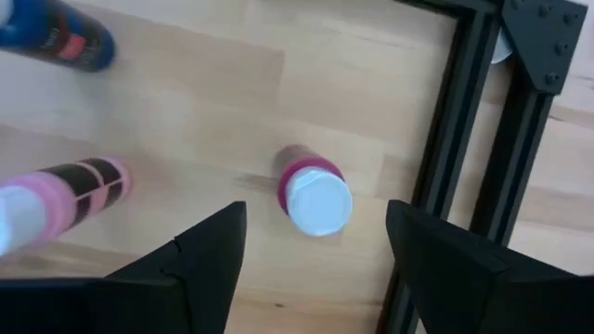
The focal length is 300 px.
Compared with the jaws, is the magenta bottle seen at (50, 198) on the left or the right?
Should be left.
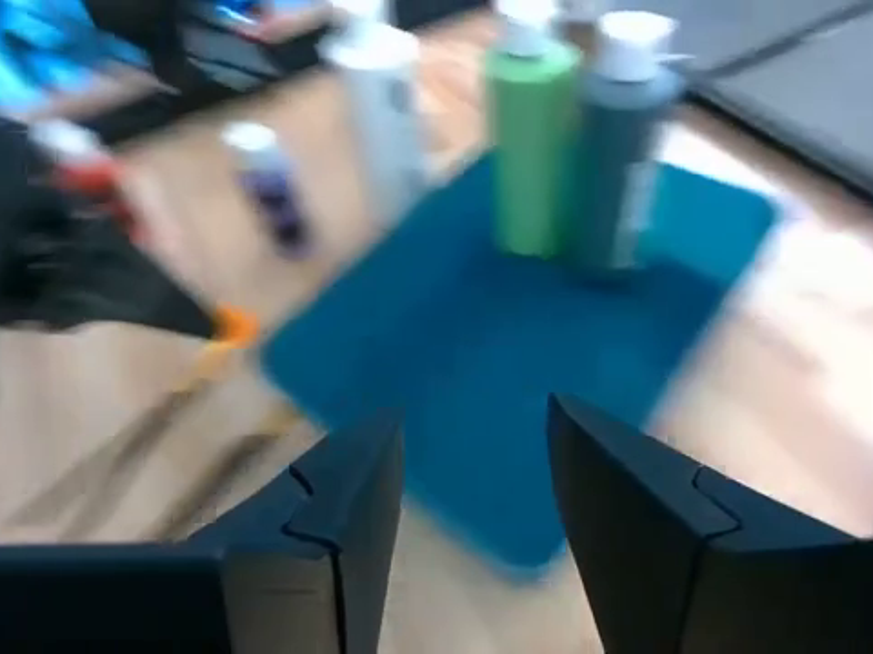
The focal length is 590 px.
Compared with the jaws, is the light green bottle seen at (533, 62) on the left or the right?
Should be right.
